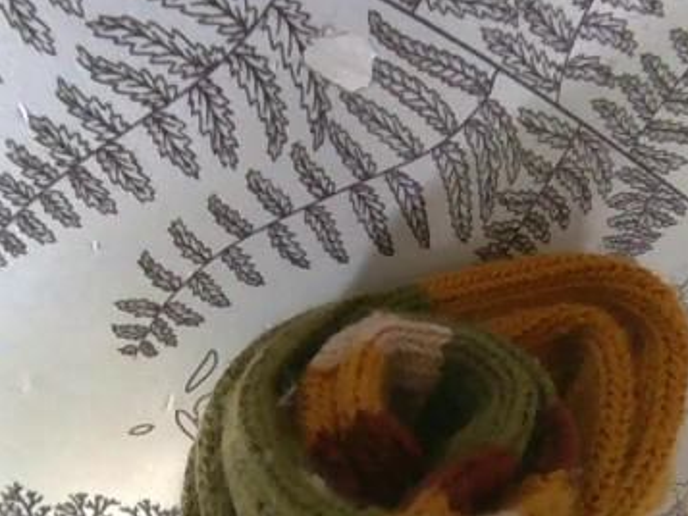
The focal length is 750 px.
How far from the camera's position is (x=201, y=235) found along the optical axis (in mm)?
86

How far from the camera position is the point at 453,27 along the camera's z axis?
0.266 feet

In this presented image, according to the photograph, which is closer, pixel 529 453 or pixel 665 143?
pixel 529 453

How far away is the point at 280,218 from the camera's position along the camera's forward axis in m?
0.087

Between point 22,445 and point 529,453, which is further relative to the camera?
point 22,445

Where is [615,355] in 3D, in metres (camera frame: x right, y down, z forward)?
(0.029, 0.011, 0.080)

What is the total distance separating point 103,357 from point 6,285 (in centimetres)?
1.4

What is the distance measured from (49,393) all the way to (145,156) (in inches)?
1.31

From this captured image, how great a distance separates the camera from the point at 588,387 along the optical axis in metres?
0.080

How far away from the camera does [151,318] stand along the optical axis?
89 mm

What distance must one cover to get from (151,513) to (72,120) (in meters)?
0.057

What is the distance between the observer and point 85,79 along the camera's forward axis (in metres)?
0.075

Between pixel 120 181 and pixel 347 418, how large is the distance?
35 mm

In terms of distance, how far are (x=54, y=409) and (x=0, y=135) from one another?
35mm

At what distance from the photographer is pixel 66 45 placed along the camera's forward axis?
0.073 m

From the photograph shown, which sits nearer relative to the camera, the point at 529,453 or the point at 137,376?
the point at 529,453

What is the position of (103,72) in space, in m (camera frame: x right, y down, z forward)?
(-0.024, -0.018, 0.075)

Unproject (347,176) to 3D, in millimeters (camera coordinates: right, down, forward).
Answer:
(0, -9, 86)

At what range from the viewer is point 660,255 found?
10.2 centimetres

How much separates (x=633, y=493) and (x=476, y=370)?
2.3cm

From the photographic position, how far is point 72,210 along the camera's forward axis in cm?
8.1
